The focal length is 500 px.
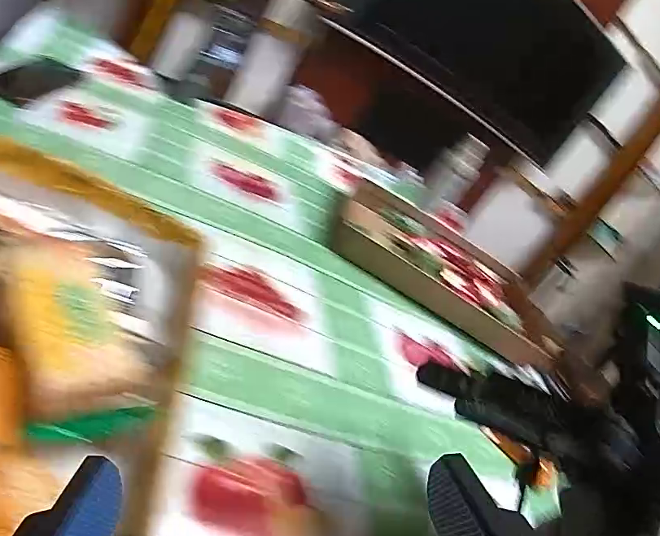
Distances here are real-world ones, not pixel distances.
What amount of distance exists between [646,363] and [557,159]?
2.170 metres

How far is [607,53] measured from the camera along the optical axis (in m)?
1.779

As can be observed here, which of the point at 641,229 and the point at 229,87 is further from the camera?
the point at 641,229

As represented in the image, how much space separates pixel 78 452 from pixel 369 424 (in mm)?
214

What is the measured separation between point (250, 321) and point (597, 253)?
8.970ft

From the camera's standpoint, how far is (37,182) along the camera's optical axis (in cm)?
30.5

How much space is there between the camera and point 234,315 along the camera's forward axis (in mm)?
359

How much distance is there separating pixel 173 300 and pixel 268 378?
8.2 cm

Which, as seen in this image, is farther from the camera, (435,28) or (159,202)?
(435,28)

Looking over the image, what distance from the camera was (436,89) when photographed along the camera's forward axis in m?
1.789

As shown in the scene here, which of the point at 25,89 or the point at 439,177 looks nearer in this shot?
the point at 25,89

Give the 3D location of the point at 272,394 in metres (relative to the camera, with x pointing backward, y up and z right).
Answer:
(-0.318, -0.082, -0.037)

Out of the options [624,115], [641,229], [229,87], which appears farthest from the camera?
[641,229]

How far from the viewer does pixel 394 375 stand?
0.421 metres

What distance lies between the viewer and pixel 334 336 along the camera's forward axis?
1.359ft

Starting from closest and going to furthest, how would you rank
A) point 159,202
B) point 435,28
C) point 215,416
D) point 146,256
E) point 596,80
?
1. point 215,416
2. point 146,256
3. point 159,202
4. point 435,28
5. point 596,80

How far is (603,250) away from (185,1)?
8.004 feet

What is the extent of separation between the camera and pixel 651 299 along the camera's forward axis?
0.210 meters

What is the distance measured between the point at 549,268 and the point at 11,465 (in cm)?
265.7

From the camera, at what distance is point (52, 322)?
0.191 meters

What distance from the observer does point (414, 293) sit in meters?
0.558

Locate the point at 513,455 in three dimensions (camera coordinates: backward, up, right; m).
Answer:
(-0.428, -0.171, 0.177)

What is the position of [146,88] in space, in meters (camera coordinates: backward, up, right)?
(-0.649, 0.262, -0.251)
